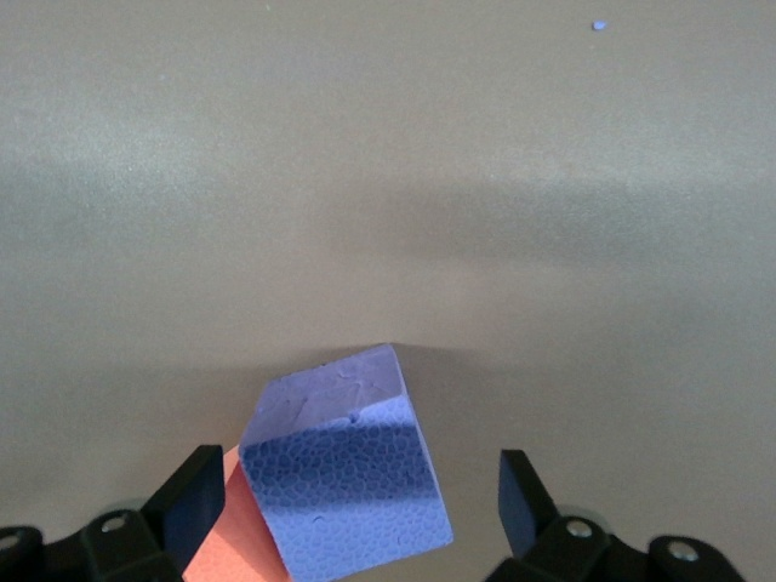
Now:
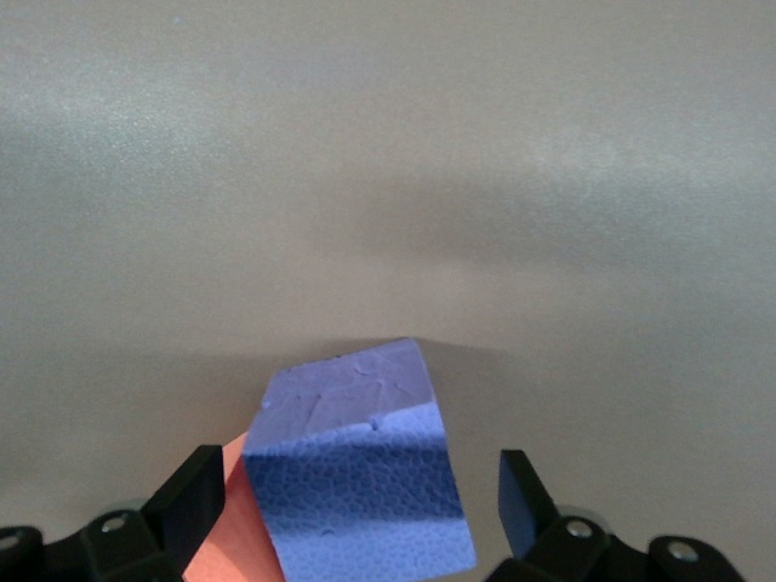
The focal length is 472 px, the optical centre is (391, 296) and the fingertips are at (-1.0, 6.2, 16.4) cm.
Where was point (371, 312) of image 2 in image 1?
[354, 321]
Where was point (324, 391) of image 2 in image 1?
[310, 394]
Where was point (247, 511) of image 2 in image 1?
[247, 505]
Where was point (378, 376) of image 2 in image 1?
[358, 378]
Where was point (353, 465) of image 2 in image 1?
[336, 456]
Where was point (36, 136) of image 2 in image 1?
[44, 184]
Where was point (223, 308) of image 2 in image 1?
[217, 327]
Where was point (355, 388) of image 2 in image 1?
[337, 390]
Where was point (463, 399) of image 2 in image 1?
[440, 396]
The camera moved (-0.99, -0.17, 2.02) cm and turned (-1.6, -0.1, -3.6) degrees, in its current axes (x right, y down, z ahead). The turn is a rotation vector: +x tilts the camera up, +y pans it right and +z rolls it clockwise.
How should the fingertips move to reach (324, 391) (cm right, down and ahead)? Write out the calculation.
In image 1: (310, 394)
Lens distortion: small
Without the rotation = (310, 394) rotated by (1.6, 0.1, 3.6) degrees = (306, 375)
Shift in x = 306 - 324 = -18 px
Pixels from centre = 306 - 391 = -85 px
Depth = (focal length * move right - pixels from centre * move ahead) / shift = (472 * (-0.99) - (-85) * 2.02) / (-18) = (-467.28 - (-171.7)) / (-18) = -295.58 / (-18) = 16.4 cm
Right of the camera = (x - centre x) * depth / focal length = (324 - 391) * 16.4 / 472 = -2.3 cm
Down from the camera = (y - centre y) * depth / focal length = (391 - 296) * 16.4 / 472 = 3.3 cm
From the fingertips = (right, down, depth) - fingertips = (-2.3, 3.3, 16.4) - (-1.0, 6.2, 16.4) = (-1.3, -2.9, 0.0) cm
Would closing now pinch that exact spot? no
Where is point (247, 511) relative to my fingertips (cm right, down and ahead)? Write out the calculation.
In image 1: (247, 505)
Lens distortion: small
Without the rotation = (247, 505) rotated by (1.6, 0.1, 3.6) degrees = (237, 480)
Shift in y = 480 - 511 = -31 px
Pixels from centre = 480 - 296 = 184 px
Depth = (focal length * move down - pixels from centre * move ahead) / shift = (472 * (-0.17) - 184 * 2.02) / (-31) = (-80.24 - 371.68) / (-31) = -451.92 / (-31) = 14.6 cm
Right of the camera = (x - centre x) * depth / focal length = (247 - 391) * 14.6 / 472 = -4.5 cm
Down from the camera = (y - centre y) * depth / focal length = (511 - 296) * 14.6 / 472 = 6.7 cm
From the fingertips = (right, down, depth) - fingertips = (-4.5, 6.7, 14.6) - (-1.0, 6.2, 16.4) = (-3.5, 0.5, -1.8) cm
Would closing now pinch that exact spot? maybe
